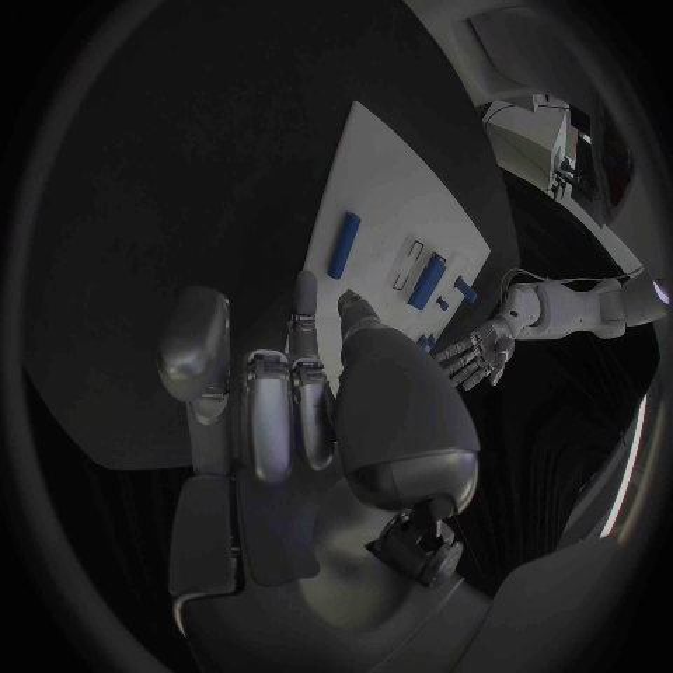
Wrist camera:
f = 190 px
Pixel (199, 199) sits 10.1 centimeters from the camera.
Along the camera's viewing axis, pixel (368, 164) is 13.4 centimeters out.
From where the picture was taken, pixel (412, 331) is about 33.6 centimeters away.
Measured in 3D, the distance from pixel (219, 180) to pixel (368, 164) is 11.7 centimeters.
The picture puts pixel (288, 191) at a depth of 12.8 centimeters.
